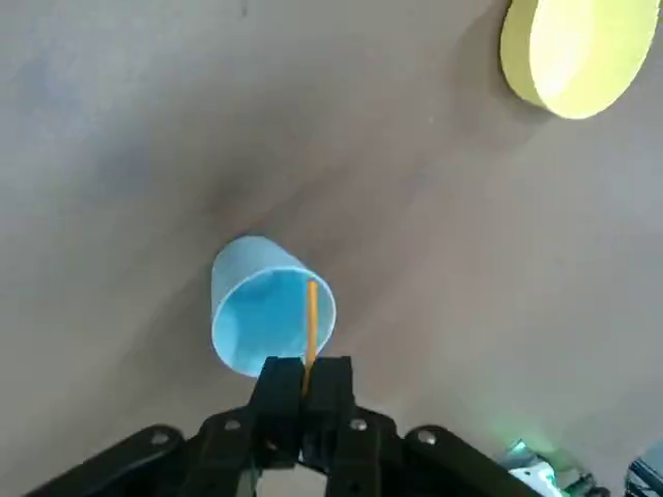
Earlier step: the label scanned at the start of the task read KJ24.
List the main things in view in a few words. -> Blue cup, yellow container, orange stick, black gripper
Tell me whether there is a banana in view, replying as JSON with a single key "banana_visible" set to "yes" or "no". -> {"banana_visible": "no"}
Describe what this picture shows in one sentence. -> A black gripper holds a thin orange stick-like object by a light blue cup on a greyish-brown surface, with a yellow round container partly in view at the top right.
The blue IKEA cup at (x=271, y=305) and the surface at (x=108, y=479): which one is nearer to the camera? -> The surface at (x=108, y=479)
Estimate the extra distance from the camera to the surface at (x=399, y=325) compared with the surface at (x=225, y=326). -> 11.4 cm
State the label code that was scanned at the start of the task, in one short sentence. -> The scanned label code was KJ24.
